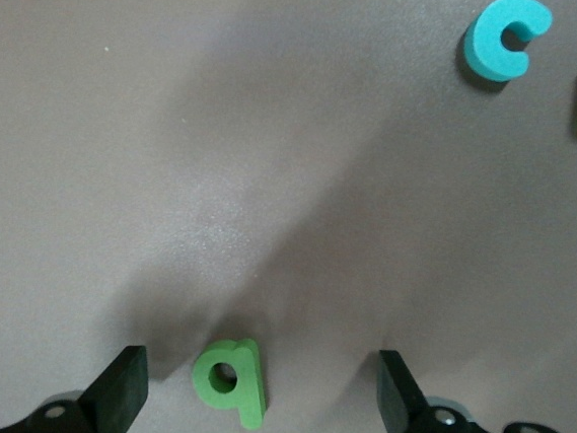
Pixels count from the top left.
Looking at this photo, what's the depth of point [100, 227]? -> 14.6 cm
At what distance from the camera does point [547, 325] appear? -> 14.3 cm
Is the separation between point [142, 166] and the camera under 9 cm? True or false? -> False
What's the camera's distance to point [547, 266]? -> 14.1 cm
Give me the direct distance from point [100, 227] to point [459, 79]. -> 14.0 cm
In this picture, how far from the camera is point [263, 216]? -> 14.3 cm
